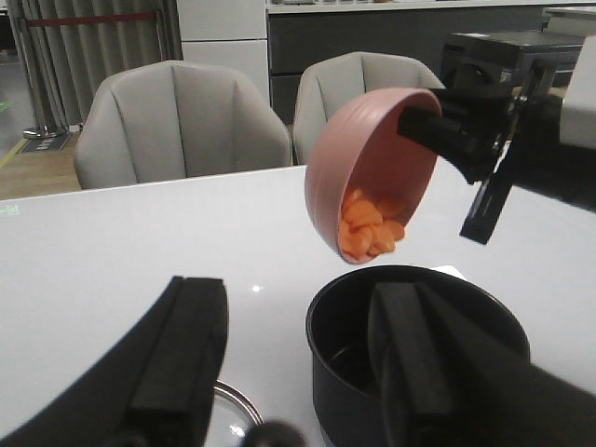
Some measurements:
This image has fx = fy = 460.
Please determine how far apart the spot at pixel 519,45 and the spot at pixel 509,358 are. [m] Digits only.
2.121
Is the spot at pixel 11,316 or is the spot at pixel 530,242 the farther one from the camera?
spot at pixel 530,242
For this photo, is the spot at pixel 486,53 or the spot at pixel 494,380 closer to the camera?
spot at pixel 494,380
